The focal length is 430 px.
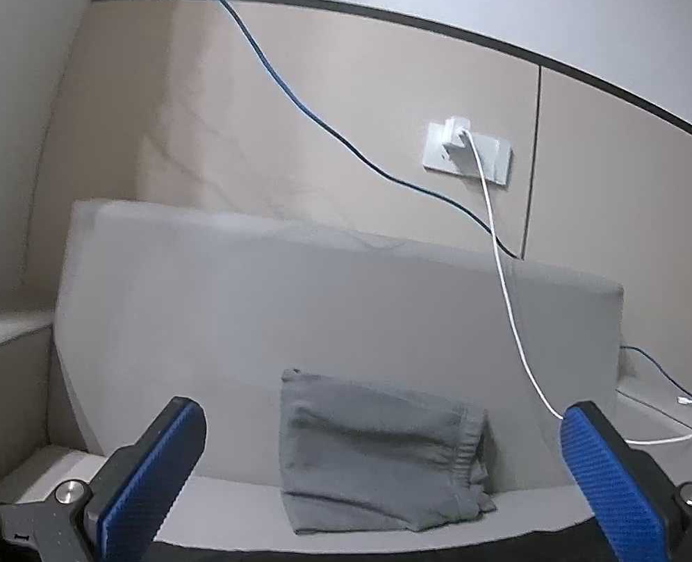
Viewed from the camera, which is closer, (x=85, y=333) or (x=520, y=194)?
(x=85, y=333)

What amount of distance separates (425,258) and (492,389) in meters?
0.256

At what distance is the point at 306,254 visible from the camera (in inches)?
27.05

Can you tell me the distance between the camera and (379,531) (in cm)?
57.6

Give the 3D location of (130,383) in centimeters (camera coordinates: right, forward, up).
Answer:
(-38.1, 67.0, -17.5)

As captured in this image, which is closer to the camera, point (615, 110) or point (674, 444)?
point (674, 444)

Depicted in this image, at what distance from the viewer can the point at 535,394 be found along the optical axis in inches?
27.42

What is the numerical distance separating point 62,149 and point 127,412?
0.657 meters

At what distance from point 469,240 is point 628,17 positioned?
971 millimetres

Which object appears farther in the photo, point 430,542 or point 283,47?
point 283,47

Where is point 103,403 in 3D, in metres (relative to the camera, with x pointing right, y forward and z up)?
(-0.440, 0.661, -0.214)

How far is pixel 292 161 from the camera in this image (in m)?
0.902

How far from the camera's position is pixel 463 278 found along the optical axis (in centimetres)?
70.0

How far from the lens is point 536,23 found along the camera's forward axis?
937mm

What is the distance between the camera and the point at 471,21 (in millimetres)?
929

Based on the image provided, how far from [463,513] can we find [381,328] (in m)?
0.332

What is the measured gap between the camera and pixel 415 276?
695mm
